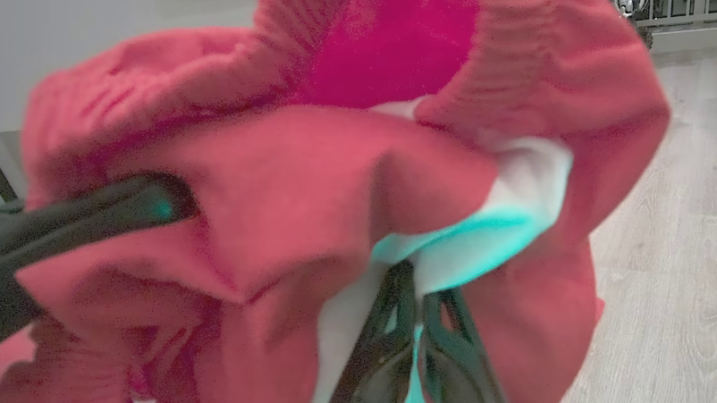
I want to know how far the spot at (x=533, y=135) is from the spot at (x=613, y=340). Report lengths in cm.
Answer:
84.5 centimeters
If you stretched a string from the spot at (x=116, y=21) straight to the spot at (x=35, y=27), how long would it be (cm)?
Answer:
25.5 centimeters
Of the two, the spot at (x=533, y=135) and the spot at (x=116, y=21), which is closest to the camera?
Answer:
the spot at (x=533, y=135)
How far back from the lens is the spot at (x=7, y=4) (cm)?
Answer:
143.1 centimeters
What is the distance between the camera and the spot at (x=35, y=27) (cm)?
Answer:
149.3 centimeters
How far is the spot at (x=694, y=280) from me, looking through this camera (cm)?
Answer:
86.6 centimeters
